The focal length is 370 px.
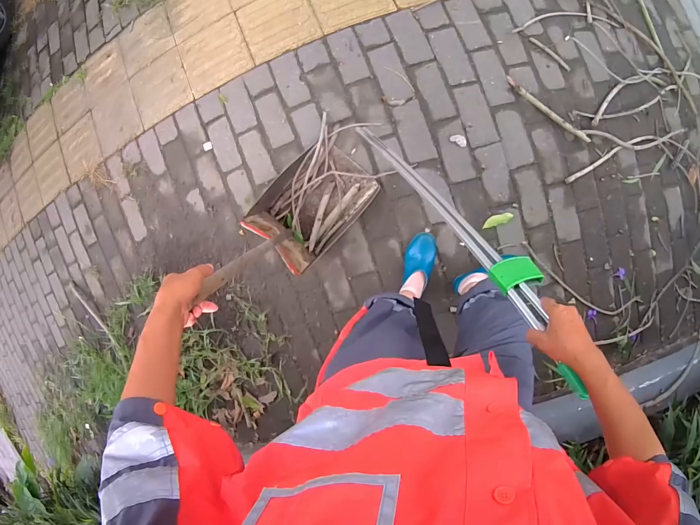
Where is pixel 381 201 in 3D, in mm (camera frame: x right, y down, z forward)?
(100, -193, 1164)

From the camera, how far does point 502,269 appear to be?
565mm

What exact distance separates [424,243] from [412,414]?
2.960ft

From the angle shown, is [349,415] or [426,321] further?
[426,321]

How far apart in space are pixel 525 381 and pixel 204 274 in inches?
21.38

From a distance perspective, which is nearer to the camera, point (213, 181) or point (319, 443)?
point (319, 443)

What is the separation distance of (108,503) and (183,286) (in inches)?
11.21

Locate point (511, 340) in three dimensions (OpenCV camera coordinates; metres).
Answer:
(0.295, 0.137, 0.618)

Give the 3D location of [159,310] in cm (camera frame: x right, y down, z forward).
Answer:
(-22.4, 5.4, 39.3)

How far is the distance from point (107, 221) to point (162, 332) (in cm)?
128.8

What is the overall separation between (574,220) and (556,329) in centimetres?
81.8

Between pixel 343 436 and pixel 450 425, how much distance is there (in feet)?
0.30

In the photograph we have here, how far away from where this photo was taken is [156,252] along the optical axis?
1.36 m

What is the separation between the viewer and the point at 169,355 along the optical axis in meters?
0.38

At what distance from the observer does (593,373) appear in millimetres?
368

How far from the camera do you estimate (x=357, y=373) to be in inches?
15.59

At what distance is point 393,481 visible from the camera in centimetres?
20.8

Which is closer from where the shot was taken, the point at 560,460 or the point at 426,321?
the point at 560,460

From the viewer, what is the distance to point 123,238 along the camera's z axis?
53.74 inches

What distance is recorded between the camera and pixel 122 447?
27.6cm

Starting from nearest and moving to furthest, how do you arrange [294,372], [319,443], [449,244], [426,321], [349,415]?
[319,443]
[349,415]
[426,321]
[449,244]
[294,372]

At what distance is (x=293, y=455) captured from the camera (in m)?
0.27

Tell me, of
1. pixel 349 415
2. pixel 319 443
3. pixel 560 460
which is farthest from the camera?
pixel 349 415
